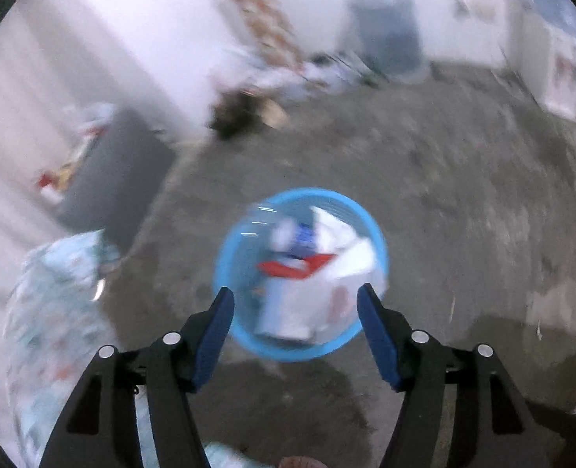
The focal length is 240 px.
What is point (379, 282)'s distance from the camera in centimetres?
26.1

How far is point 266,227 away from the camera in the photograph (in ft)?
1.276

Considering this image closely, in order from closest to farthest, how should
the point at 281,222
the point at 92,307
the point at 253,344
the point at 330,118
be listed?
the point at 253,344 → the point at 281,222 → the point at 330,118 → the point at 92,307

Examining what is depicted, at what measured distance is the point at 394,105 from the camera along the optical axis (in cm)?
67.1

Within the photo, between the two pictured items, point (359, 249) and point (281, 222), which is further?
point (281, 222)

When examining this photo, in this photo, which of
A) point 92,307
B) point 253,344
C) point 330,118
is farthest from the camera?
point 92,307

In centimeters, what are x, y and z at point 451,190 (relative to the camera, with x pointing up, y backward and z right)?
(10.4, -47.6, 39.3)

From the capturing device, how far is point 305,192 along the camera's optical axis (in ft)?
1.189

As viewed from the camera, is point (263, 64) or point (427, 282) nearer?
point (427, 282)

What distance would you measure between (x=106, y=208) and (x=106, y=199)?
0.038 meters

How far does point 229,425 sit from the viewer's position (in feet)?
1.438

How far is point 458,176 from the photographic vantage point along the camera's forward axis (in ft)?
1.579

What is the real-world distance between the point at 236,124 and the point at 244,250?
2.328ft

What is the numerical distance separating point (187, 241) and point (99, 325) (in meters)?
0.676

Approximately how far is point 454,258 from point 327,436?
1.479ft

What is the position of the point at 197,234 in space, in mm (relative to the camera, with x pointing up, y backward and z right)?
(0, -758, -297)

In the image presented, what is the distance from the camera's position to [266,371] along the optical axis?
1.551 ft

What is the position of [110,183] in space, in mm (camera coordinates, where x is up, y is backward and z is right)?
(202, -777, -726)

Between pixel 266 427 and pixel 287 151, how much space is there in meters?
0.784

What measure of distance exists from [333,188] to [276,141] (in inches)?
12.69

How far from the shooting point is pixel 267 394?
44.6 cm

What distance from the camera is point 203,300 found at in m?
0.626

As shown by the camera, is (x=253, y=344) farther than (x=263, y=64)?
No
